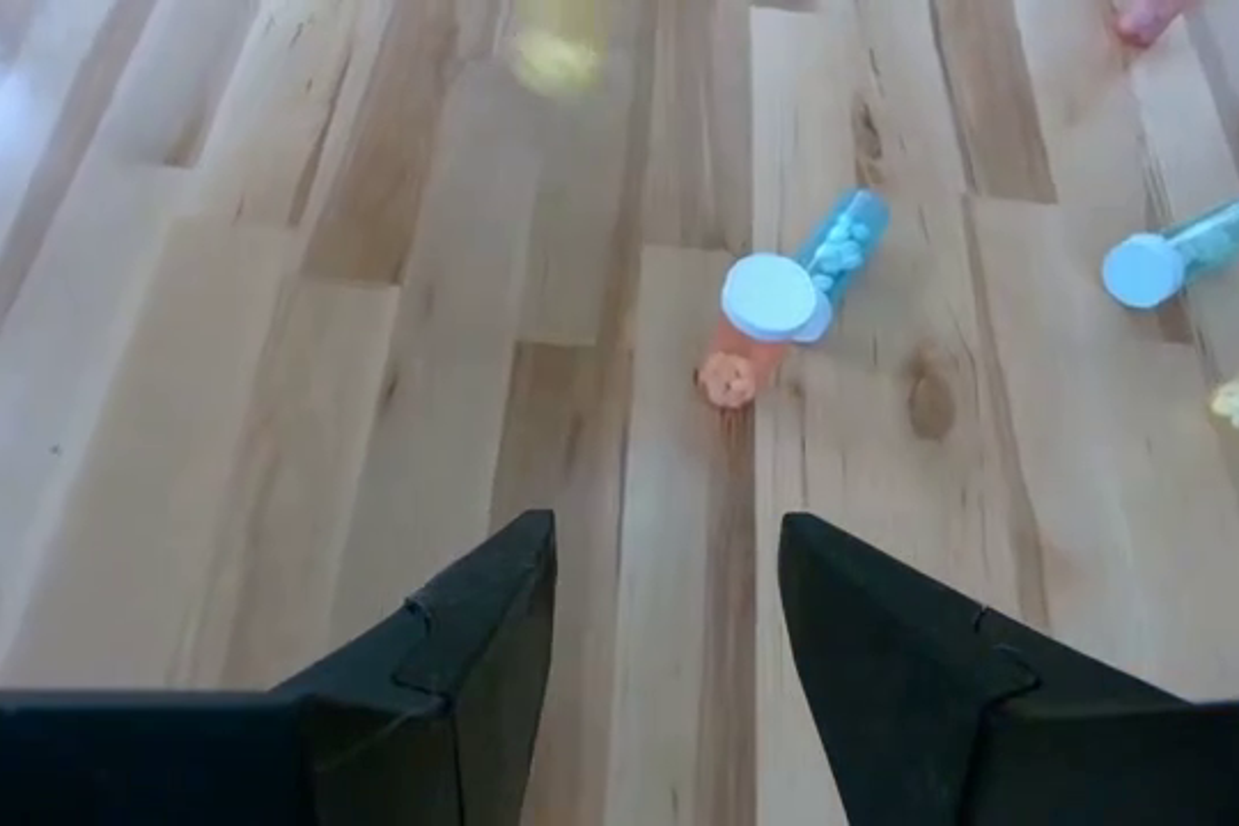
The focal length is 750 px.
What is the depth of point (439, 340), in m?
0.27
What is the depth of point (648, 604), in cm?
23.7
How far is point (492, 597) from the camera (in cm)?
7.6
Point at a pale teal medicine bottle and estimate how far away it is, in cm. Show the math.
Position in the image: (1155, 262)
Edges: (1172, 227), (1200, 277)
Size in the image = sqrt((1200 - 1172)^2 + (277 - 227)^2) = 57 px
Real size: about 2.3 cm
Depth = focal length * real size / size in the image = 750 * 2.3 / 57 = 30.3 cm
